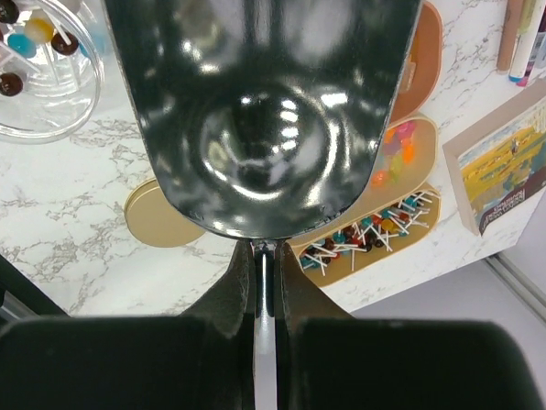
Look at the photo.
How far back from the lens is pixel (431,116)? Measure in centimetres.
38.4 centimetres
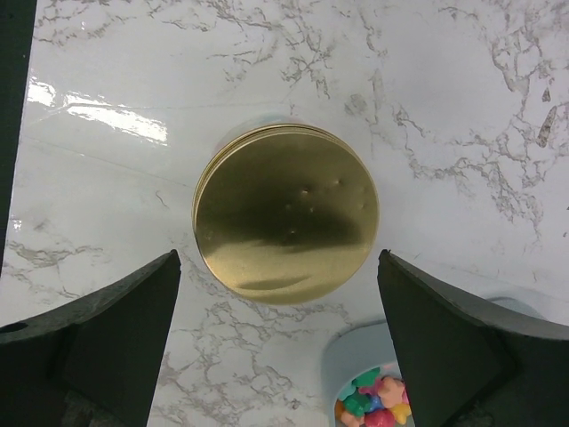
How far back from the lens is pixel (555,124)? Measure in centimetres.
22.9 centimetres
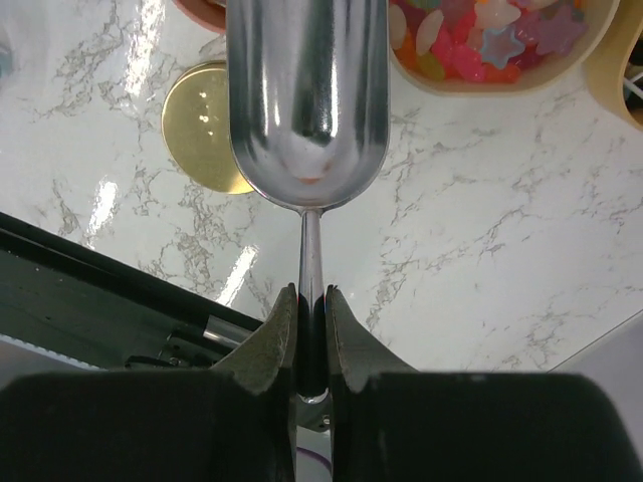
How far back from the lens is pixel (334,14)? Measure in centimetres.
11.8 centimetres
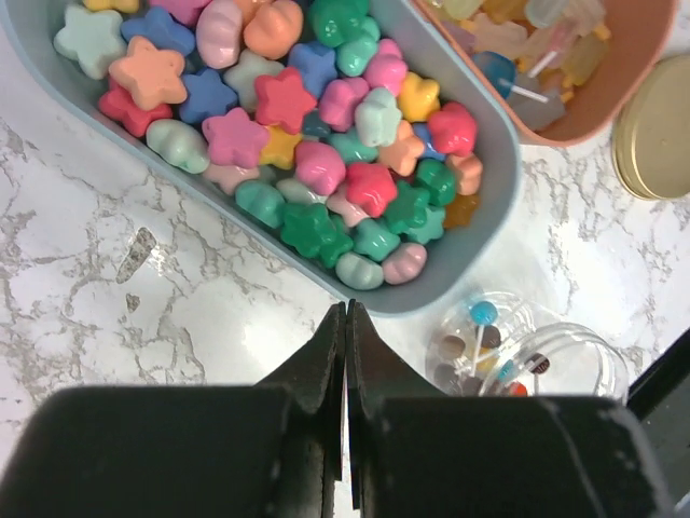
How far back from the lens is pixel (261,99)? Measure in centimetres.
16.0 centimetres
